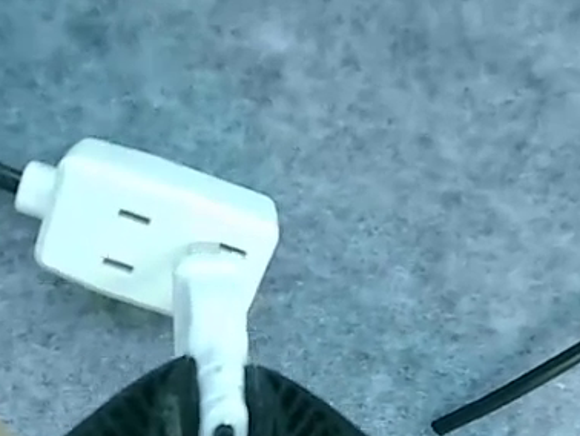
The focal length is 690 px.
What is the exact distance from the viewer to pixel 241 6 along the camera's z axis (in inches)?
5.41

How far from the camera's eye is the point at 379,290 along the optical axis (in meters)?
0.167

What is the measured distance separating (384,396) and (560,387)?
0.154 ft

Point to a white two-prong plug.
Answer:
(212, 327)

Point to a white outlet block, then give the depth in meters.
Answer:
[157,240], 0.146 meters

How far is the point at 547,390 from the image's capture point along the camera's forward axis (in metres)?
0.184

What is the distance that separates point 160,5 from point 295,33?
2.7 cm

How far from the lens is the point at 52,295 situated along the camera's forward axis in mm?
162

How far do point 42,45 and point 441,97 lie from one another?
0.268ft

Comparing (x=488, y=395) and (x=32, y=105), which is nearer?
(x=32, y=105)

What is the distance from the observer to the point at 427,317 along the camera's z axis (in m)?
0.172

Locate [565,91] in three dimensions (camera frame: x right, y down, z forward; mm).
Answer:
(58, -26, 149)

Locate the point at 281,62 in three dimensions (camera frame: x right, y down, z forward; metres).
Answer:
(-0.002, -0.032, 0.142)

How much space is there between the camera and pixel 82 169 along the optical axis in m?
0.138

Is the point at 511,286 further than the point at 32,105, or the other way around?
the point at 511,286

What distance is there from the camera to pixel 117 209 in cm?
14.2

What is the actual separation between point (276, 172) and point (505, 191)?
0.171ft

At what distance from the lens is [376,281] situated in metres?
0.166

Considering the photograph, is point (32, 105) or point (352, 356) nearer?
point (32, 105)
